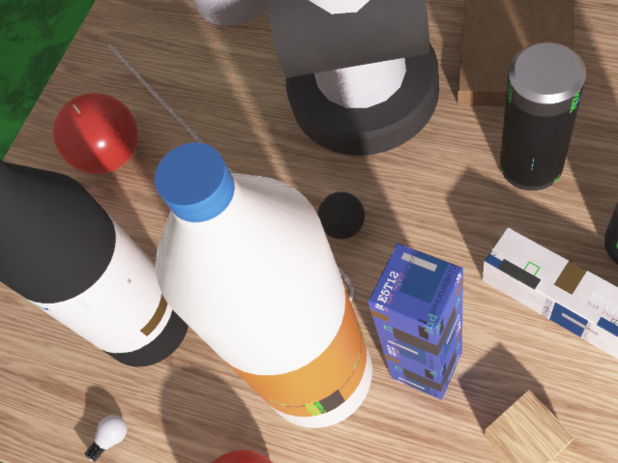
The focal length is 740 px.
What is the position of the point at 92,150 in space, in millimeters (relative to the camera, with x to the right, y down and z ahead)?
(-187, -70, 654)

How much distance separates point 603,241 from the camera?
0.59 metres

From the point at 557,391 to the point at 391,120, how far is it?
0.850ft

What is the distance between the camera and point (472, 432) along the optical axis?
545 millimetres

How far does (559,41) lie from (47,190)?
0.46 m

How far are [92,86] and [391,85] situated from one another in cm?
31.2

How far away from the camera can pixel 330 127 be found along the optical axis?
64.2cm

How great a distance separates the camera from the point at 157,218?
0.67 metres

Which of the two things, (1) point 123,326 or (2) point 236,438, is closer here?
(1) point 123,326

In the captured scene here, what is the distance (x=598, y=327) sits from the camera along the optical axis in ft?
1.71

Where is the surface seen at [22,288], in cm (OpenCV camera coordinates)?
(-17.3, 3.5, 46.0)

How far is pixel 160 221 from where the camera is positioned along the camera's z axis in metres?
0.67

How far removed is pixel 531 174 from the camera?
23.29 inches

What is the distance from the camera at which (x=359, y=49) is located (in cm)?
55.8

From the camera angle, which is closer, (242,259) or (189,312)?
(242,259)

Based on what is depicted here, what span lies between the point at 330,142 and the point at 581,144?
0.714 feet

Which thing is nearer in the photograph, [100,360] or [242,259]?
[242,259]
